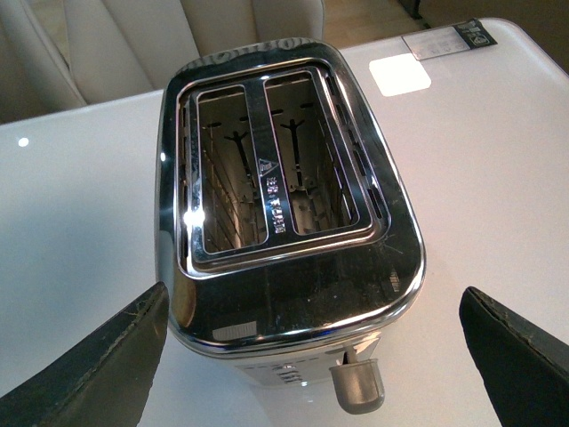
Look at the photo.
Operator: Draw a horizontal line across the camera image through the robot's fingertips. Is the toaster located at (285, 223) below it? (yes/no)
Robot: no
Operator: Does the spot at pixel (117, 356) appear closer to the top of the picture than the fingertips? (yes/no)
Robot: no
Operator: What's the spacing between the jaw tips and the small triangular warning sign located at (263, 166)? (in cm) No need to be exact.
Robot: 14 cm
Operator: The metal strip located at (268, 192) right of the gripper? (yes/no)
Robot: no
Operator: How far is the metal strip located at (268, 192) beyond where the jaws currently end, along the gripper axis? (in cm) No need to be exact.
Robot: 12 cm
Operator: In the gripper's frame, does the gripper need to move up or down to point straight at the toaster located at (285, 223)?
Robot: down
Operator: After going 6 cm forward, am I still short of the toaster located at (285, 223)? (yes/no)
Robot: yes
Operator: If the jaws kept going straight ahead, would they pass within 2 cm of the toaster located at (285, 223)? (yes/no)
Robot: no
